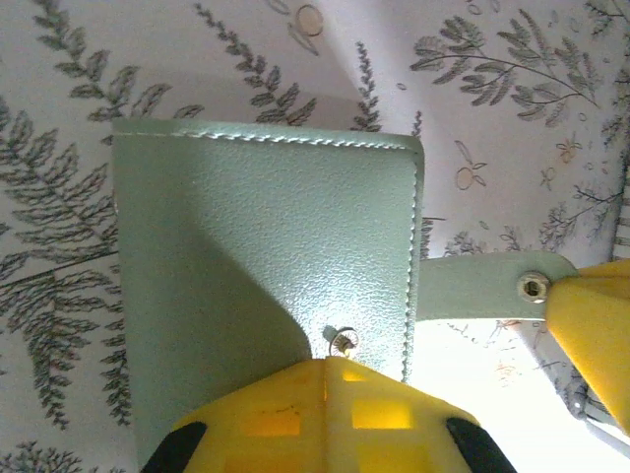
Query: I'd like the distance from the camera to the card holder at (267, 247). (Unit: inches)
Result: 3.2 in.
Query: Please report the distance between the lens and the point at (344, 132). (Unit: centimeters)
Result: 8.5 cm.
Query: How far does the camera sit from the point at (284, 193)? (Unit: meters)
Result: 0.080 m.
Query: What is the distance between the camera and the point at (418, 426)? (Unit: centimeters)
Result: 6.2 cm.
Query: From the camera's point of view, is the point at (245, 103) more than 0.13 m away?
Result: No.
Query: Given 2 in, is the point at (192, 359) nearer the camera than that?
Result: No.
